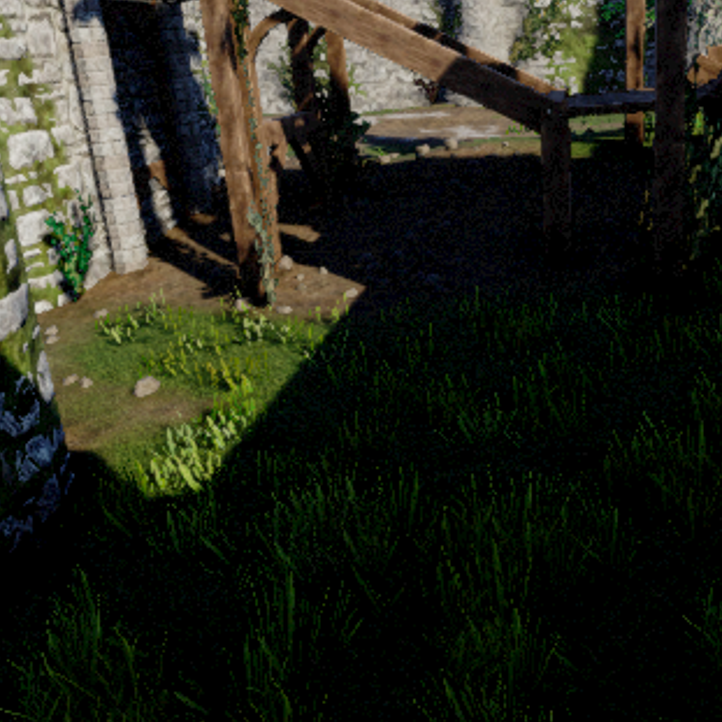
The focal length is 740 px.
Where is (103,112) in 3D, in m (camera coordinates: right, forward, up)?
(-4.58, 12.63, 4.44)

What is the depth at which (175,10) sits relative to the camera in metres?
14.6

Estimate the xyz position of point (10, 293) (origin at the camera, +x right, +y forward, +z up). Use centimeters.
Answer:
(-285, 595, 58)

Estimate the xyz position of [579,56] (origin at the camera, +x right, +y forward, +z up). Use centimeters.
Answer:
(1032, 3405, 1459)

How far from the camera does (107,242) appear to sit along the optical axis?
1374cm

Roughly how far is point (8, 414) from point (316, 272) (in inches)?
287

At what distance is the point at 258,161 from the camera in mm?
11119

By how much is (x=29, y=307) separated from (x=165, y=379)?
2.92 metres

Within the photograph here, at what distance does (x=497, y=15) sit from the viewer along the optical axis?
111 ft

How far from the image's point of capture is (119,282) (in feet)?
43.9

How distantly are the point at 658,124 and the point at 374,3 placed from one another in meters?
6.77

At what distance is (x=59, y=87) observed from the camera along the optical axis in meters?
12.2

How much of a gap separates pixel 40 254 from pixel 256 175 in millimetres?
3808

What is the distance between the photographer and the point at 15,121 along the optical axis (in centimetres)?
1133

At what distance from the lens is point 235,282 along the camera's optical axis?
41.9ft

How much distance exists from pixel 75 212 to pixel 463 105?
26.2 metres

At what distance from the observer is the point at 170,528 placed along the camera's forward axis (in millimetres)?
6226

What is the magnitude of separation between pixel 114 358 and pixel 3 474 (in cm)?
414
